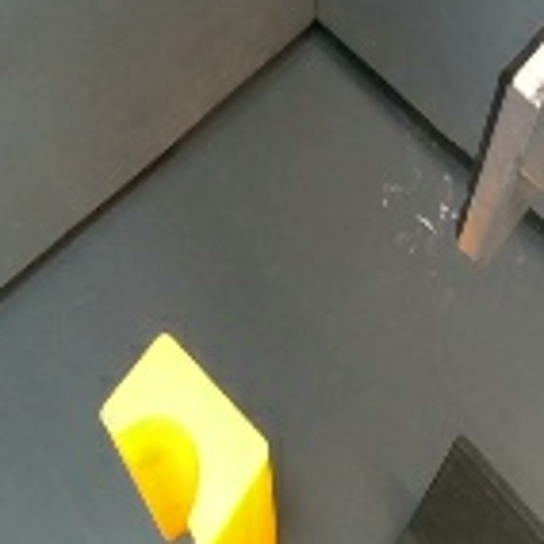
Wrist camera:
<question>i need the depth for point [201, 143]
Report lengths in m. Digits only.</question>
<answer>0.370</answer>
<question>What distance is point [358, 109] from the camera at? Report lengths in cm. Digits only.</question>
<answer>37.7</answer>
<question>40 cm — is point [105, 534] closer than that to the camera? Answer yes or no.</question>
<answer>Yes.</answer>
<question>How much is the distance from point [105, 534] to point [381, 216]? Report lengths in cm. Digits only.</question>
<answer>18.8</answer>
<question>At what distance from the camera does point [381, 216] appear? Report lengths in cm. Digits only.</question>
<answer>34.3</answer>
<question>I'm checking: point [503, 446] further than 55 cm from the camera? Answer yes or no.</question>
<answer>No.</answer>
